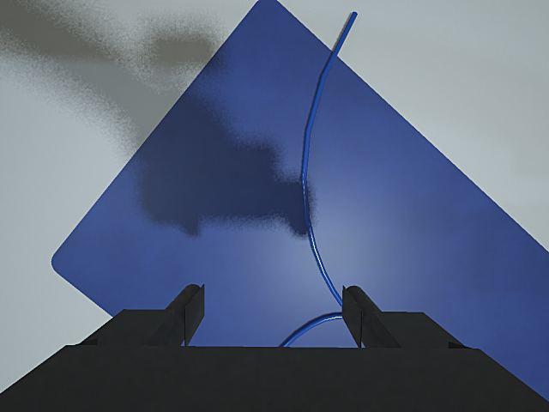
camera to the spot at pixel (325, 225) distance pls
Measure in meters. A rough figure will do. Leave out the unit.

0.26

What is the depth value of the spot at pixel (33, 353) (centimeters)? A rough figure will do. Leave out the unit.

27

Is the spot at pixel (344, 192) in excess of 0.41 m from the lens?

no

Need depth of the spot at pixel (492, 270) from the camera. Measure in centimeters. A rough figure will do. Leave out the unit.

26

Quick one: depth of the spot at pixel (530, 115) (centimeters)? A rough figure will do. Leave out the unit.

25

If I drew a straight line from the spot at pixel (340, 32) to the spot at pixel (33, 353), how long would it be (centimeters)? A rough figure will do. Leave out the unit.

45

